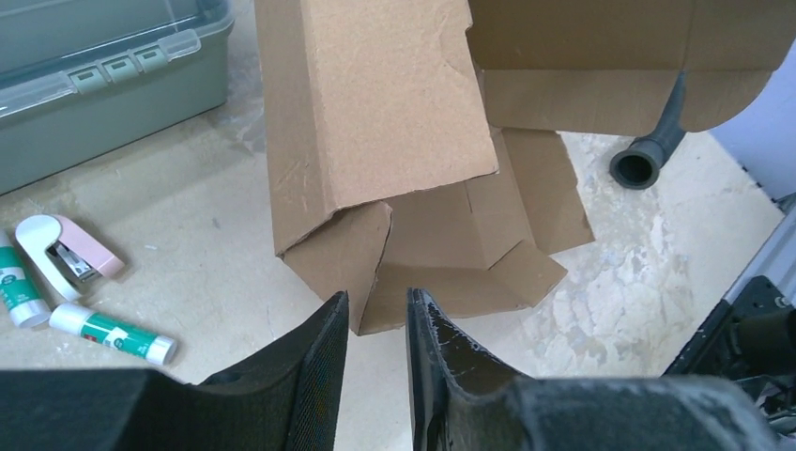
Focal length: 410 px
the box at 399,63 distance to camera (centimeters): 15.2
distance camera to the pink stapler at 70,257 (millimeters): 296
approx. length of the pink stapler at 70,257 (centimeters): 6.0
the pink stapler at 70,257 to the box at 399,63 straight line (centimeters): 29.6
